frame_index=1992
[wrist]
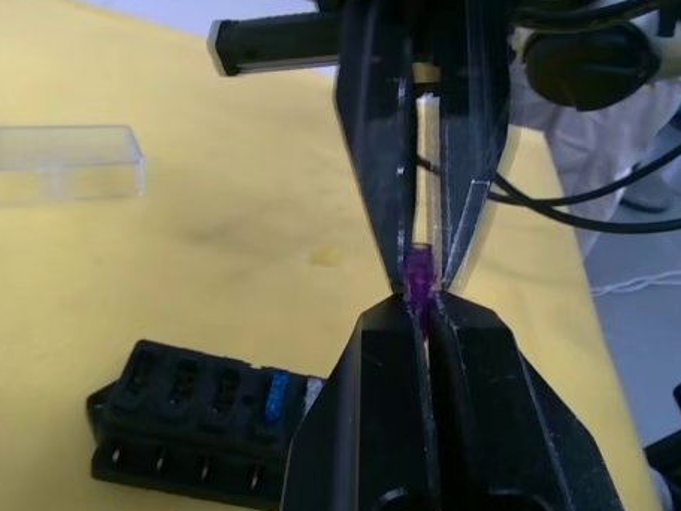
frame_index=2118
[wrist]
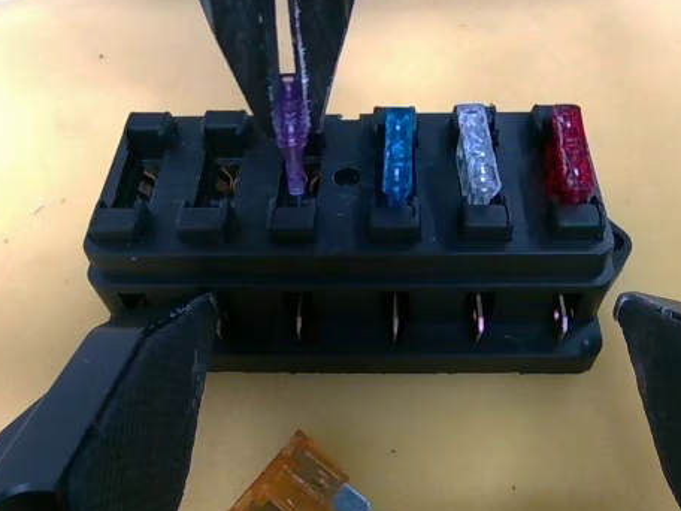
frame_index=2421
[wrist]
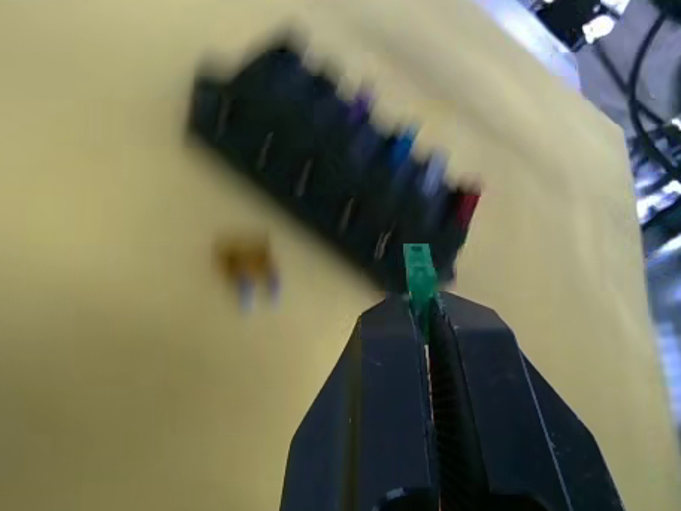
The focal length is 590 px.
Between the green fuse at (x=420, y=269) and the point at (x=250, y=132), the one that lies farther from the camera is the point at (x=250, y=132).
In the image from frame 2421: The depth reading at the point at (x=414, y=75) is 0.339 metres.
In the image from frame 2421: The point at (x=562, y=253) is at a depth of 0.311 metres.
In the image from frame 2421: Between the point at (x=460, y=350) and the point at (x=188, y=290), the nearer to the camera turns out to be the point at (x=460, y=350).
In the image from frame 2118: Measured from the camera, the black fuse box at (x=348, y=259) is 0.097 metres away.
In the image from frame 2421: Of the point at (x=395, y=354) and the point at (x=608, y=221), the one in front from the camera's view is the point at (x=395, y=354).
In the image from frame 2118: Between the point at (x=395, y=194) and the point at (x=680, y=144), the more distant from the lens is the point at (x=680, y=144).
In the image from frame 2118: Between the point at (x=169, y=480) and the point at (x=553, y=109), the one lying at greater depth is the point at (x=553, y=109).
